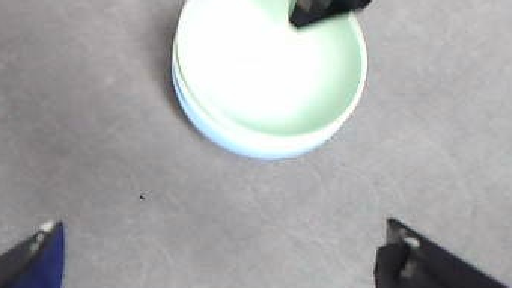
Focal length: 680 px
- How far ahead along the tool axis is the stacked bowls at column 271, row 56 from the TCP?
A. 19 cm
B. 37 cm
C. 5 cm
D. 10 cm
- B
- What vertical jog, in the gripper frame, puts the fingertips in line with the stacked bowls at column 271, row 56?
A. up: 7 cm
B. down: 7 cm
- B
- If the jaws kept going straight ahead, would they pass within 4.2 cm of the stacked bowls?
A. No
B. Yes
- A
